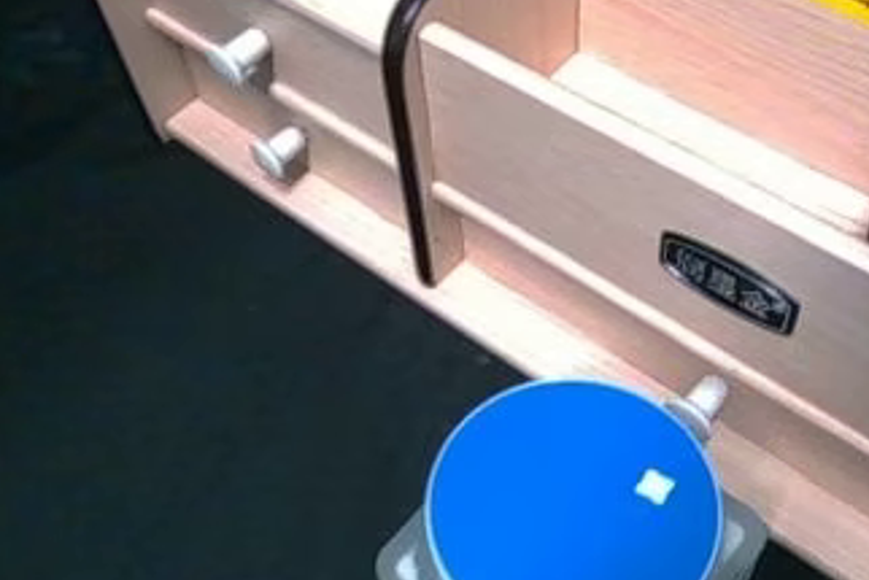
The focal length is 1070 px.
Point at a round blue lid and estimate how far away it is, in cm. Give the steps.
Pixel: (576, 500)
Opposite edges: (427, 513), (719, 513)
Size in pixels = 719 − 427 = 292 px
Real size ≈ 5.3 cm
Distance from the camera = focal length × real size ÷ size in pixels = 1070 × 5.3 ÷ 292 = 19.4 cm
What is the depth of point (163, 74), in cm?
31.7
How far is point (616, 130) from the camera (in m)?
0.199
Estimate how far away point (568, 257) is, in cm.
23.7
